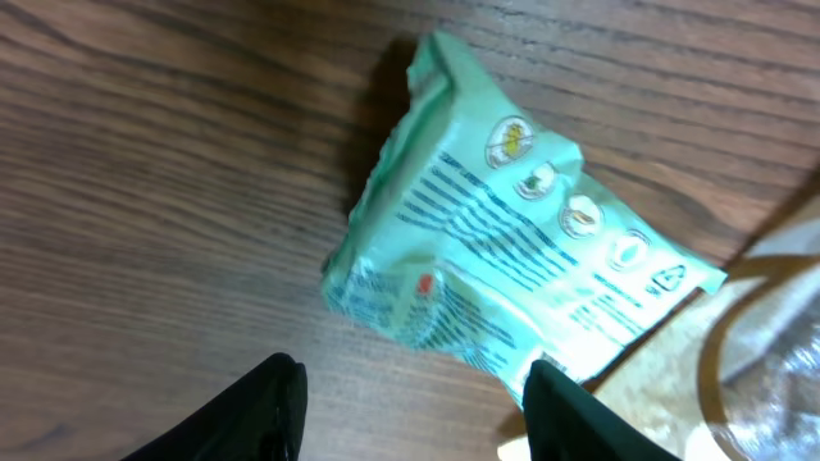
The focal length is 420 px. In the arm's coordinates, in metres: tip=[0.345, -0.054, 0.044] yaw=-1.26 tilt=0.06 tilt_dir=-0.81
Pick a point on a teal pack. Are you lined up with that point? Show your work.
Teal pack: pixel (500, 266)
Spot straight below the gripper: (404, 322)
Offset right in the picture ≈ 0.026 m
Offset up in the picture ≈ 0.014 m
Picture right, in the arm's axes = (cos(yaw), sin(yaw)) = (cos(-1.26), sin(-1.26)) = (0.306, -0.952)
Picture up, in the arm's axes = (-sin(yaw), cos(yaw)) = (0.952, 0.306)
Move = offset right × picture right + offset up × picture up = 0.026 × (0.306, -0.952) + 0.014 × (0.952, 0.306) = (0.021, -0.020) m
Goal = tip + move = (0.345, -0.054) + (0.021, -0.020) = (0.366, -0.074) m
Length of the move = √(0.021² + (-0.020)²) = 0.029 m
Lined up (within 0.02 m)? 0.029 ≥ 0.02, so no
